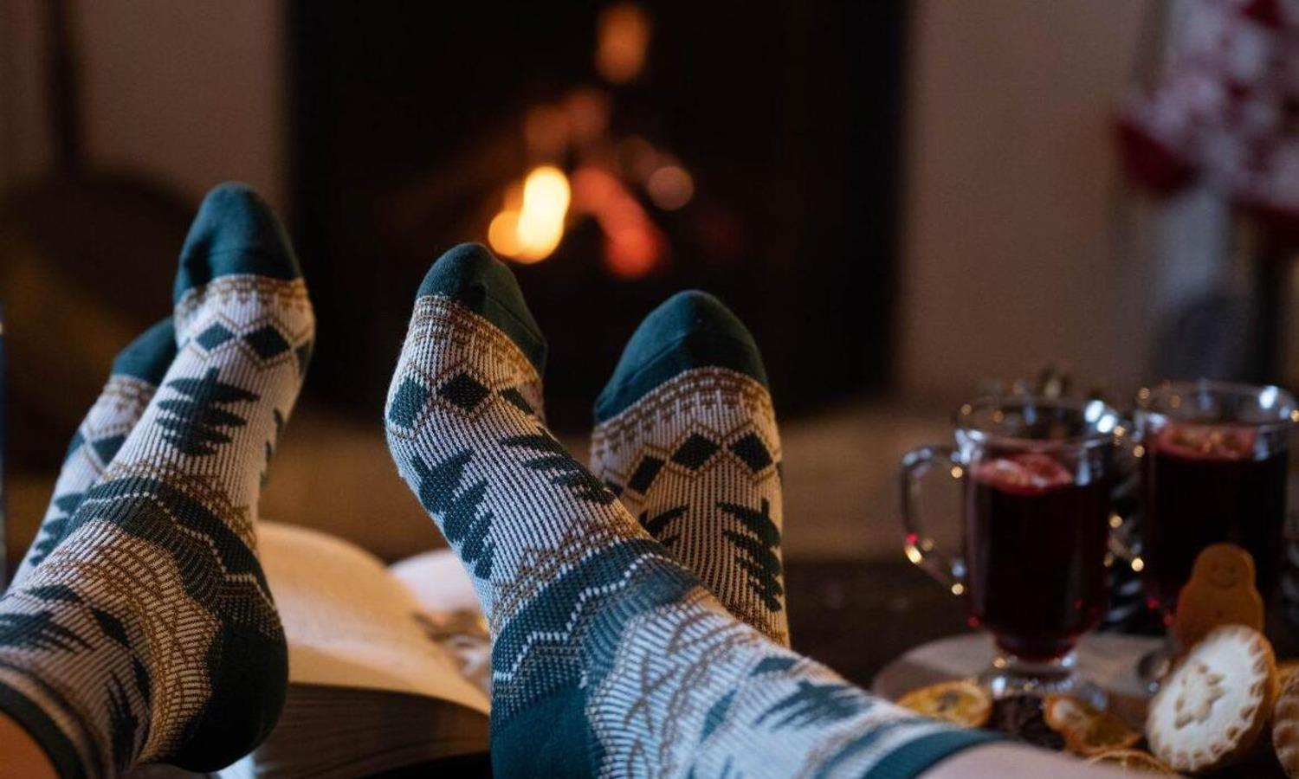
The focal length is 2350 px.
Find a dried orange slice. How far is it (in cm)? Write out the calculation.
Pixel: (1086, 726)
Endpoints: (1042, 708), (1132, 745)
Size in pixels = √((1132 − 1042)² + (745 − 708)²) = 97 px
Real size ≈ 4.3 cm
Distance from the camera = focal length × real size ÷ size in pixels = 2350 × 4.3 ÷ 97 = 104.2 cm
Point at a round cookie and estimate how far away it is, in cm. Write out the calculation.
Pixel: (1213, 701)
Endpoints: (1169, 766), (1262, 634)
Size in pixels = √((1262 − 1169)² + (766 − 634)²) = 161 px
Real size ≈ 6.9 cm
Distance from the camera = focal length × real size ÷ size in pixels = 2350 × 6.9 ÷ 161 = 100.7 cm
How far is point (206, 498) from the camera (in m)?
1.094
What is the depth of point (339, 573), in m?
1.210
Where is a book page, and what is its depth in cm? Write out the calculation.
Pixel: (352, 621)
Endpoints: (259, 537), (485, 711)
Size in pixels = √((485 − 259)² + (711 − 537)²) = 285 px
Real size ≈ 14.1 cm
Distance from the camera = focal length × real size ÷ size in pixels = 2350 × 14.1 ÷ 285 = 116.3 cm
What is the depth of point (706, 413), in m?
1.174
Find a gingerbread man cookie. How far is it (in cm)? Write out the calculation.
Pixel: (1218, 595)
Endpoints: (1182, 647), (1247, 552)
Size in pixels = √((1247 − 1182)² + (647 − 552)²) = 115 px
Real size ≈ 5.2 cm
Distance from the camera = focal length × real size ÷ size in pixels = 2350 × 5.2 ÷ 115 = 106.3 cm
